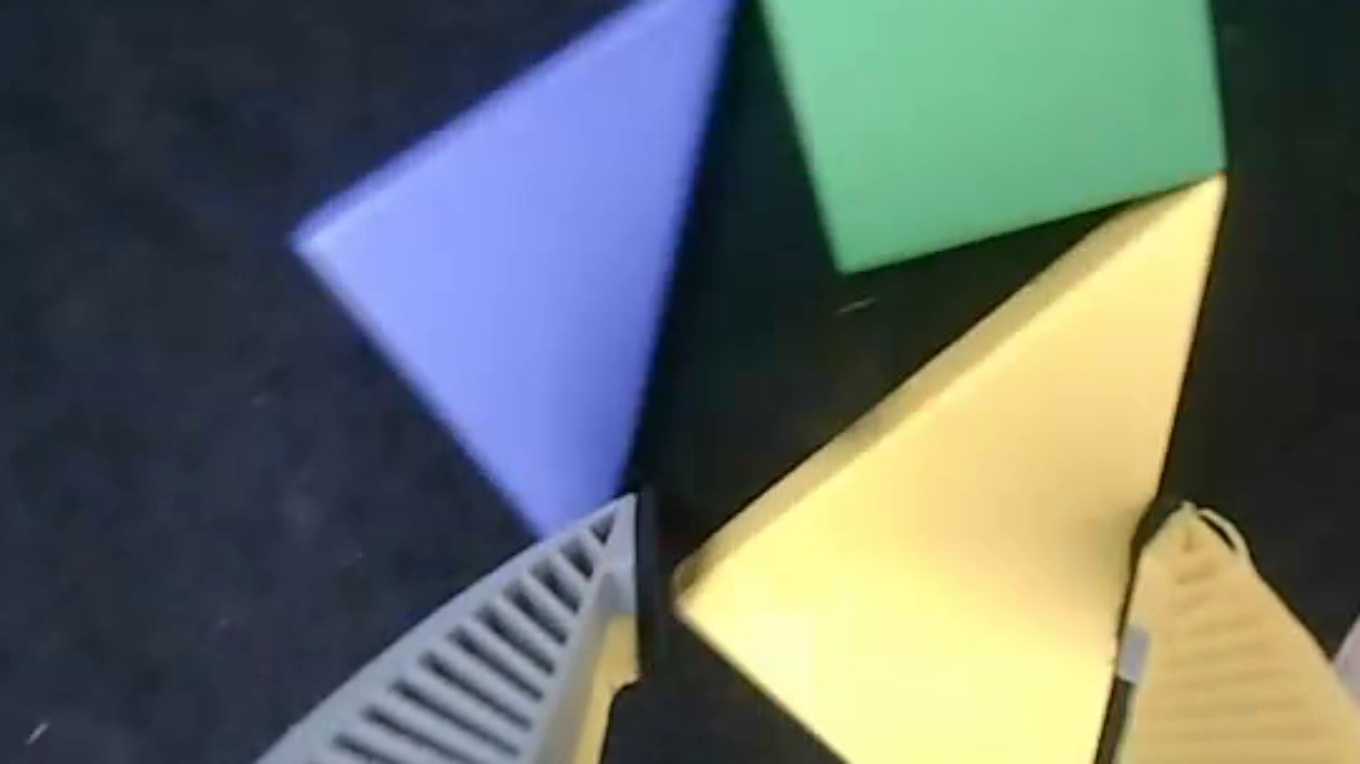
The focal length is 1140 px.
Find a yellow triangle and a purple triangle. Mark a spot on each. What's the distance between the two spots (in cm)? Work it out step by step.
Yellow triangle: at (961, 624), depth ≈ 12.2 cm
Purple triangle: at (534, 247), depth ≈ 10.7 cm
Offset across the image ≈ 5.8 cm
Depth offset = 12.2 − 10.7 = 1.5 cm
Total distance = √(offset across the image² + depth offset²) = √(5.8² + 1.5²) = 6.0 cm
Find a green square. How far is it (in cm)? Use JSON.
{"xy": [986, 6], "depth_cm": 9.6}
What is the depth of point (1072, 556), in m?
0.12
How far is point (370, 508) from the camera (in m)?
0.12
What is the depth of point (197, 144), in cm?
10.6
